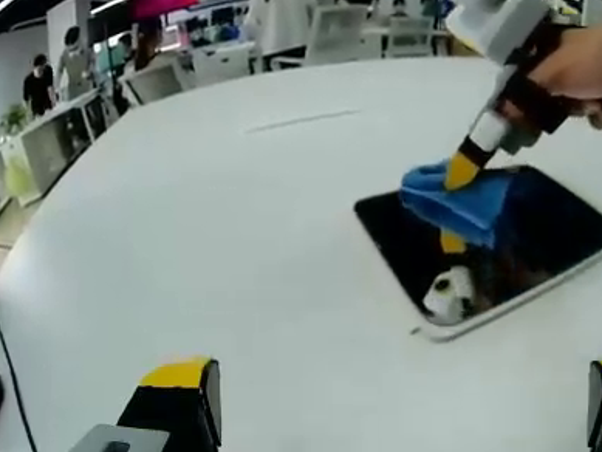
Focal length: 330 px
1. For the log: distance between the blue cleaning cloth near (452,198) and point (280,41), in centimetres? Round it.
242 cm
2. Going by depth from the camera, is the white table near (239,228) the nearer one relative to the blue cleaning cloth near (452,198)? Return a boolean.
false
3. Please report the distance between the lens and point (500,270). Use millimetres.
209 mm
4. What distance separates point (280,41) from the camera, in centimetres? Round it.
224 cm
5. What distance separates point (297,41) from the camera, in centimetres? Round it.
224 cm
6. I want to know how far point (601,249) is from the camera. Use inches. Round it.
8 in
